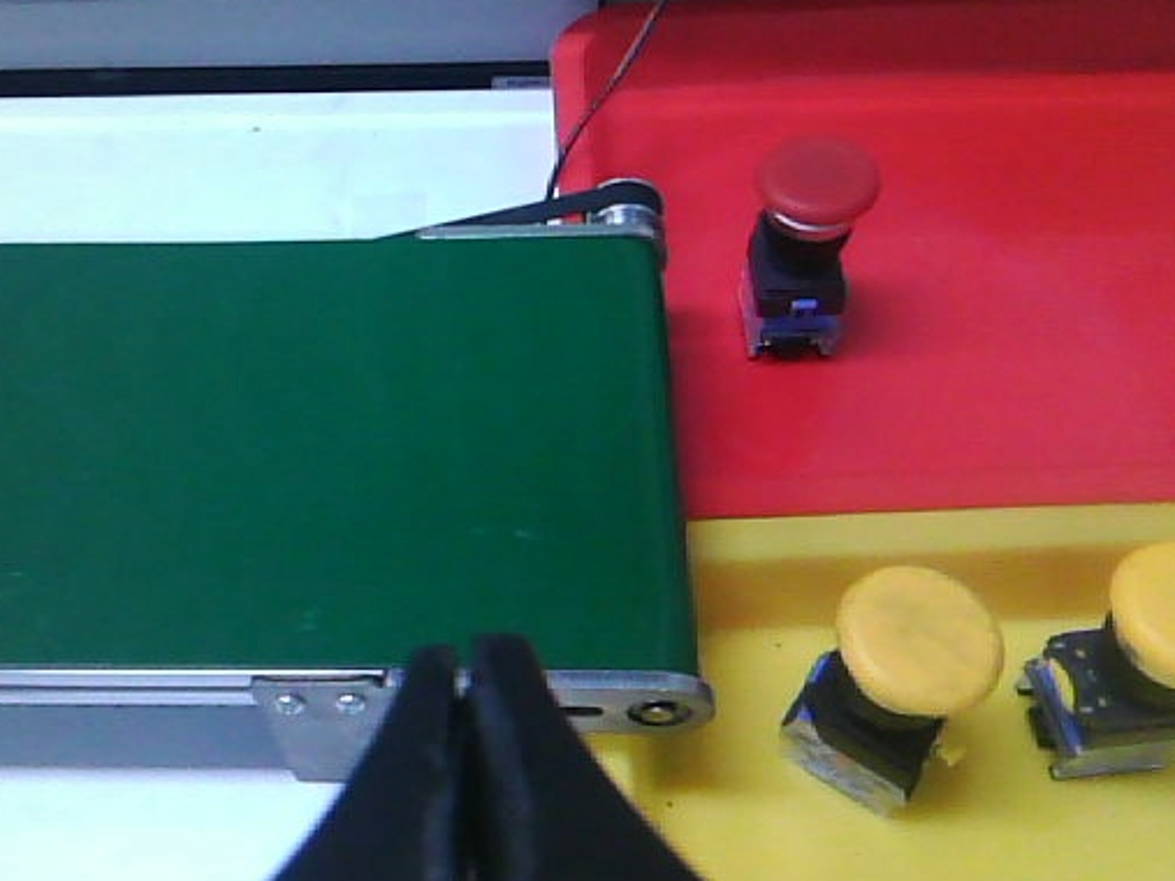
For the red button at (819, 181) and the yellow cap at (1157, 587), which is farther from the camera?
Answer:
the red button
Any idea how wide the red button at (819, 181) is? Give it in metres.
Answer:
0.037 m
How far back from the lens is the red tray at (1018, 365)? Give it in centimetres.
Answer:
40.3 cm
